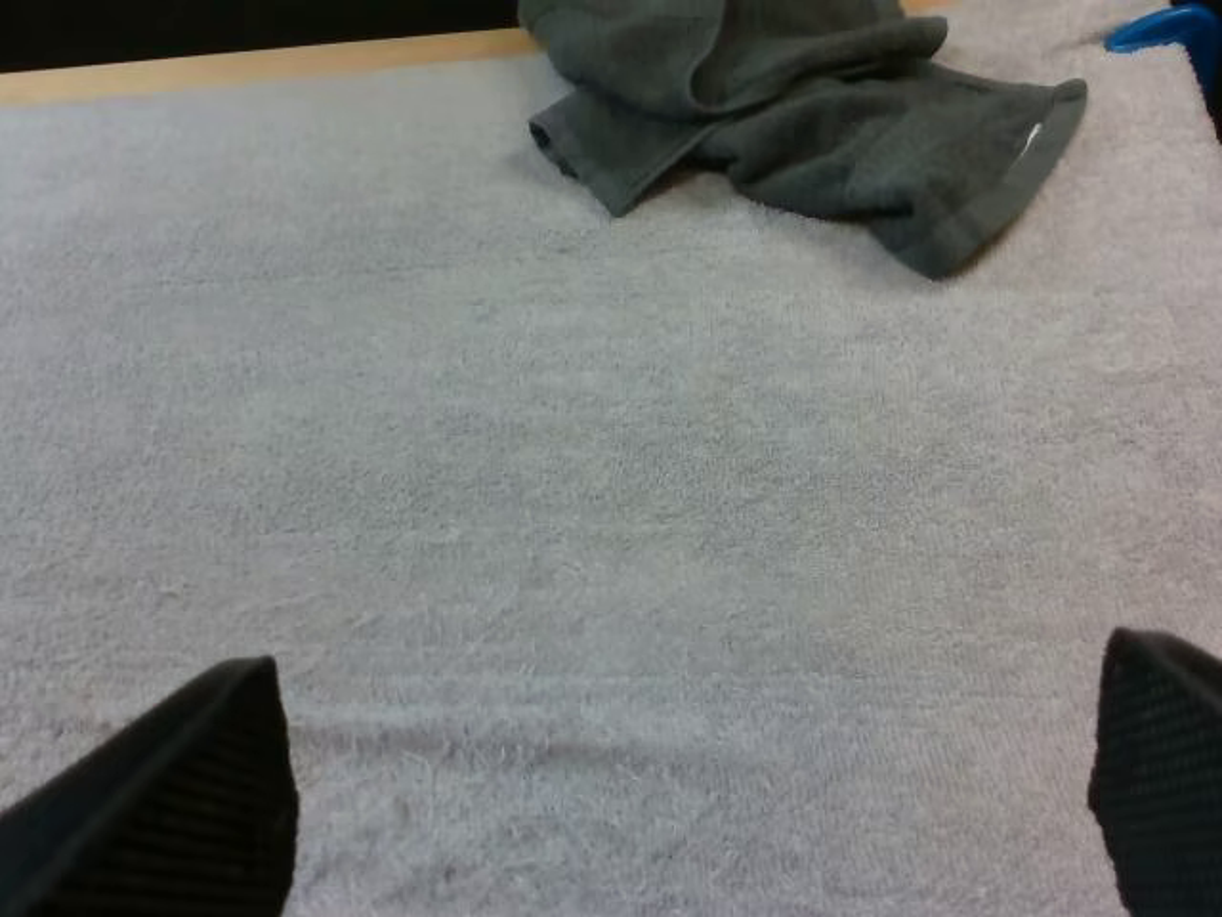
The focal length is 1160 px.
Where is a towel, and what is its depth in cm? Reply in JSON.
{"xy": [821, 104], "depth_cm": 55.1}
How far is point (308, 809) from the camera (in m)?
0.372
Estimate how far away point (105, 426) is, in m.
0.516
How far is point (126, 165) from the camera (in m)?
0.670
